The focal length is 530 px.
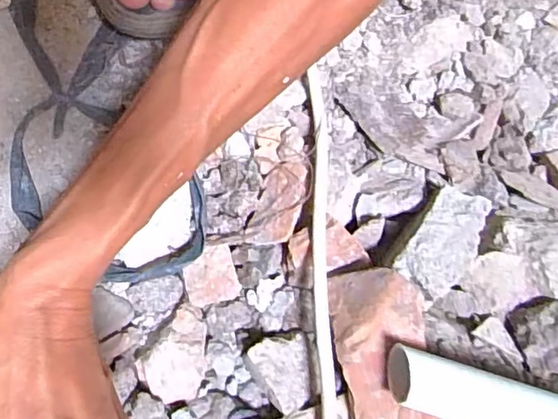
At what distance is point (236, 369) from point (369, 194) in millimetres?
156

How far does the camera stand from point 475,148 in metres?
0.437

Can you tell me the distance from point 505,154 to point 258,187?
7.46 inches

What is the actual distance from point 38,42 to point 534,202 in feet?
1.305

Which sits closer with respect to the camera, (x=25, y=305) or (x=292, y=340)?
(x=25, y=305)

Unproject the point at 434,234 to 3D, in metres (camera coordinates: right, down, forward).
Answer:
(0.100, 0.013, 0.384)

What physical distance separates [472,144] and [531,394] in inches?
6.98

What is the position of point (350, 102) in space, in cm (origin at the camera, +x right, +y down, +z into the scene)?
(5.5, -8.6, 42.9)

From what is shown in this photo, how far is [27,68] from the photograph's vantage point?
38.8 cm

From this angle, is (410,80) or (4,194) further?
(410,80)

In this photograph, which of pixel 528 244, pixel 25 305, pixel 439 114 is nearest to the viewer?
pixel 25 305

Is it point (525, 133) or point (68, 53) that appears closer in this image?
point (68, 53)

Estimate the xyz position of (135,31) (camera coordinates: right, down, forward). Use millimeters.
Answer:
(-113, -140, 392)

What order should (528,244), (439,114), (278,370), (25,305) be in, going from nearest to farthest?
(25,305) → (278,370) → (528,244) → (439,114)

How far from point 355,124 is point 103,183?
24.9cm

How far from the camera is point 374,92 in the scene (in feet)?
1.433

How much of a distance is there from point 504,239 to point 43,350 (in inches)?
12.39

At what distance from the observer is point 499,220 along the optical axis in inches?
16.17

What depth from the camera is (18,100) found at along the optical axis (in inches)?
14.97

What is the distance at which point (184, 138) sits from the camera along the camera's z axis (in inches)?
8.97

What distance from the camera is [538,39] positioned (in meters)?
0.482

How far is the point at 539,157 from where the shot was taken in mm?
451

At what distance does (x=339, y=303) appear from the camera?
14.86 inches
